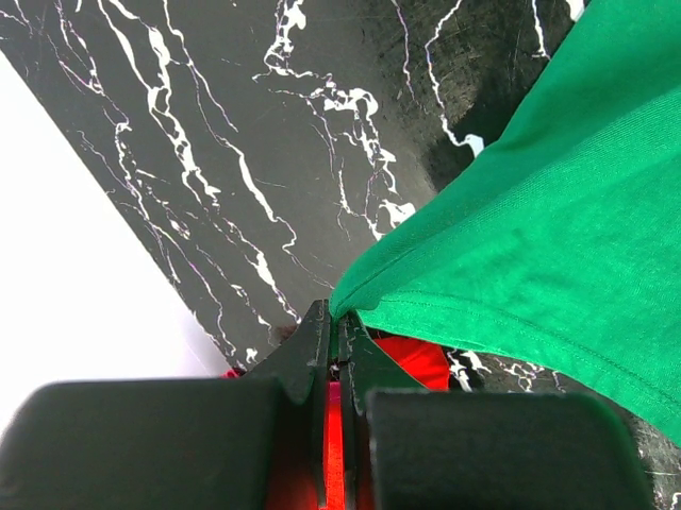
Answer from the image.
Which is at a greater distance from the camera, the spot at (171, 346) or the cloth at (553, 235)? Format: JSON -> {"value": "spot at (171, 346)"}
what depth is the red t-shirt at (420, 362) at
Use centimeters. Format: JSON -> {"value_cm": 25.4}
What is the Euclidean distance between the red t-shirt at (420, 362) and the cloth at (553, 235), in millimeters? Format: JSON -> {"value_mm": 106}
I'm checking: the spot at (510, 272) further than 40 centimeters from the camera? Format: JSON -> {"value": false}
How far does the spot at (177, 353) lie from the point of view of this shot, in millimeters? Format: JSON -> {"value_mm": 425}
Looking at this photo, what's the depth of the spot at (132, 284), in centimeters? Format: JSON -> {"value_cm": 40.0}
